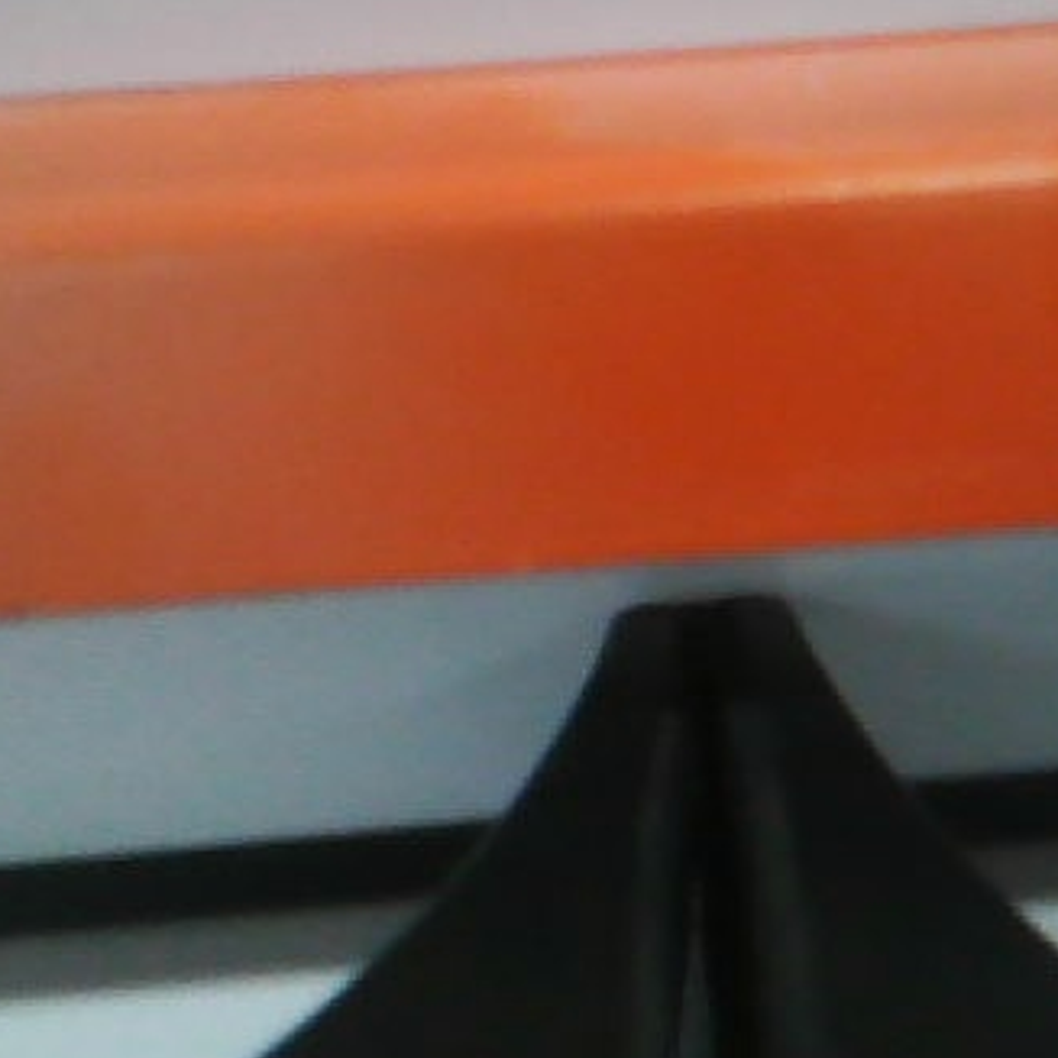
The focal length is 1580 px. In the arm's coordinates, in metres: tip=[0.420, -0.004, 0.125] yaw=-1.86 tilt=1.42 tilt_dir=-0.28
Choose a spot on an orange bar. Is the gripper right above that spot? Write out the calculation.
Orange bar: pixel (736, 338)
Spot straight below the gripper: (700, 710)
Gap right in the image ≈ 0.003 m
Gap up in the image ≈ -0.018 m (measured in the arm's xy plane; from this camera angle, the point appears above the landing spot)
Image right, in the arm's axes = (cos(yaw), sin(yaw)) = (cos(-1.86), sin(-1.86)) = (-0.285, -0.958)
Image up, in the arm's axes = (-sin(yaw), cos(yaw)) = (0.958, -0.285)
Move = gap right * image right + gap up * image up = 0.003 * (-0.285, -0.958) + (-0.018) * (0.958, -0.285) = (-0.018, 0.002) m
New position = tip + move = (0.420, -0.004) + (-0.018, 0.002) = (0.402, -0.002) m
Length of the move = sqrt((-0.018)^2 + 0.002^2) = 0.018 m
Lined up (within 0.02 m)? 0.018 < 0.02, so yes
